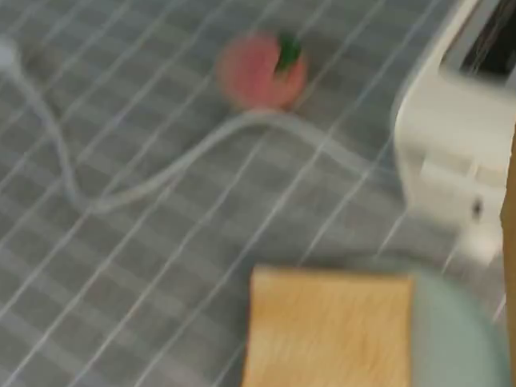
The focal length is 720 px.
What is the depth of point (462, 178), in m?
0.415
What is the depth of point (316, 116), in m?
0.650
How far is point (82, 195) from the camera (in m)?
0.652
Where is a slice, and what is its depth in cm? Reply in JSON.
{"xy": [326, 373], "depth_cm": 46.9}
